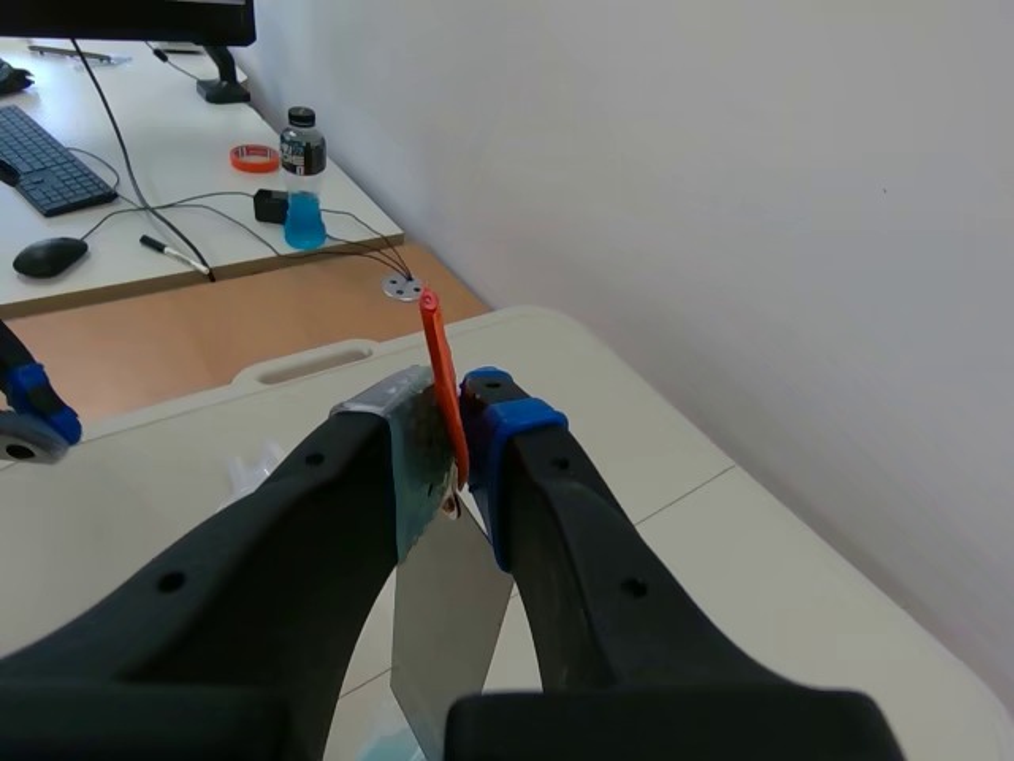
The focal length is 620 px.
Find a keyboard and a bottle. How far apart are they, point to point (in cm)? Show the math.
Keyboard: at (57, 183), depth ≈ 102.2 cm
Bottle: at (304, 146), depth ≈ 92.8 cm
Gap in the image plane ≈ 44.9 cm
Depth gap = 102.2 - 92.8 = 9.4 cm
Total distance = sqrt(gap in the image plane^2 + depth gap^2) = sqrt(44.9^2 + 9.4^2) = 45.9 cm
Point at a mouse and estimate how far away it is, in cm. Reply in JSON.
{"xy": [51, 257], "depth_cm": 87.4}
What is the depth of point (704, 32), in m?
0.613
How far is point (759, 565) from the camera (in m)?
0.478
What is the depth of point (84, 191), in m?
1.021
